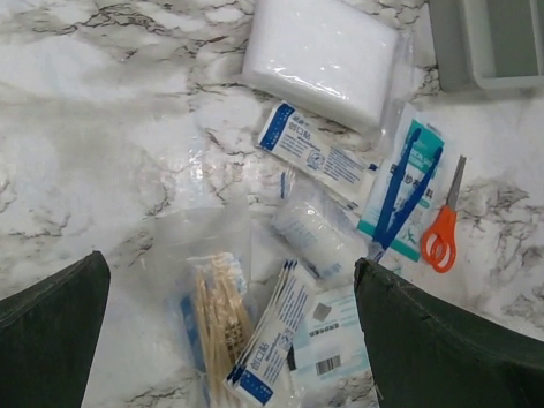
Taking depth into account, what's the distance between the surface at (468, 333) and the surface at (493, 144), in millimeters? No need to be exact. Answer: 330 mm or so.
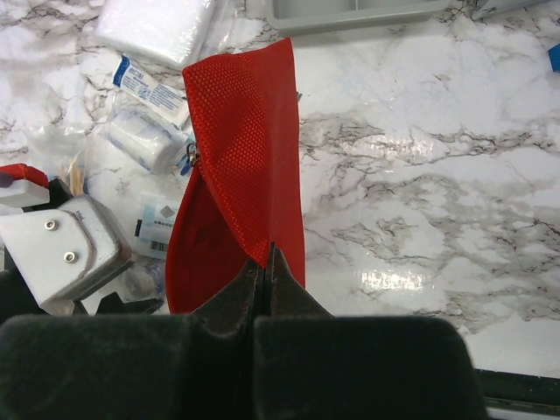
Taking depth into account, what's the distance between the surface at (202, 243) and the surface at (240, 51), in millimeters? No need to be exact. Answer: 214 mm or so.
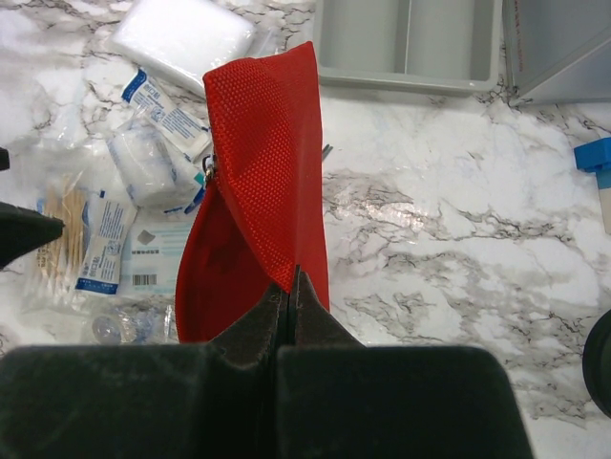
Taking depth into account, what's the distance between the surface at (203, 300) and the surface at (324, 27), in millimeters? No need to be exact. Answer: 257 mm or so.
